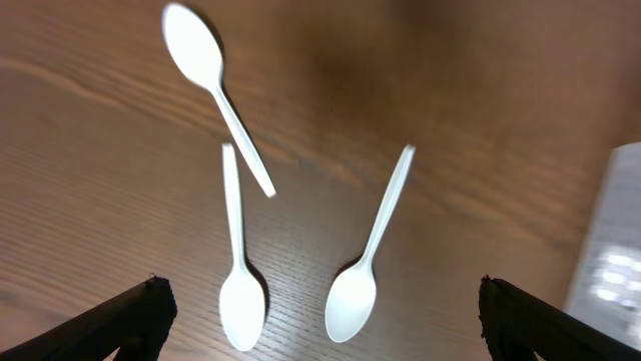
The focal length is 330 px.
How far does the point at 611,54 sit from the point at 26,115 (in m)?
0.504

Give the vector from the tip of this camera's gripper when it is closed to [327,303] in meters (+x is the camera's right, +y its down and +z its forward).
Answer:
(0.004, 0.070, 0.182)

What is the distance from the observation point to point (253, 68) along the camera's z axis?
27.7 centimetres

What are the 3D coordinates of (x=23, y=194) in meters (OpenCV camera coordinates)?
(-0.266, 0.011, 0.286)

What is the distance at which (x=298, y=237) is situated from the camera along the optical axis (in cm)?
27.8

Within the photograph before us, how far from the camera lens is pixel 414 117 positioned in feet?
0.896

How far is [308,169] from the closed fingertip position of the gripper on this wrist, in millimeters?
187

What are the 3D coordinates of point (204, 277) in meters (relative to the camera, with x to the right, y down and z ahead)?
(-0.103, 0.083, 0.282)

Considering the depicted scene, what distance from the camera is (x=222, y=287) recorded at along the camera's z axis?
275 mm

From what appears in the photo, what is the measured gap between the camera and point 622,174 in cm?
25.6

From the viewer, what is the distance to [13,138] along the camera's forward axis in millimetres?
285

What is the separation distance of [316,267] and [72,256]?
21.7cm

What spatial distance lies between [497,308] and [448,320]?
0.217 m

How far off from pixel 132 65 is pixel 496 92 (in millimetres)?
312

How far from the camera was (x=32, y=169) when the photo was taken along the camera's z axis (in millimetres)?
285

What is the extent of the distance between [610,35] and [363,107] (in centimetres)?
21.2

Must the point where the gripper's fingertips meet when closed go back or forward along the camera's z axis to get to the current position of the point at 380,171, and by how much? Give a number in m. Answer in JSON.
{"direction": "forward", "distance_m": 0.180}

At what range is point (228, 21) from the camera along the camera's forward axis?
27.7 cm

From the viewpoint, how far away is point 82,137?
0.930ft

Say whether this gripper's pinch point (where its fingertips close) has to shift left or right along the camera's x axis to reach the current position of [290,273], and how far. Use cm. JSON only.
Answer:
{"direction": "left", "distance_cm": 2.7}

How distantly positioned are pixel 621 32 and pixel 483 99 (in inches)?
4.90

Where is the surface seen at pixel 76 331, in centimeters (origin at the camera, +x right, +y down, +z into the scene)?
(-4.8, 2.9, 6.3)
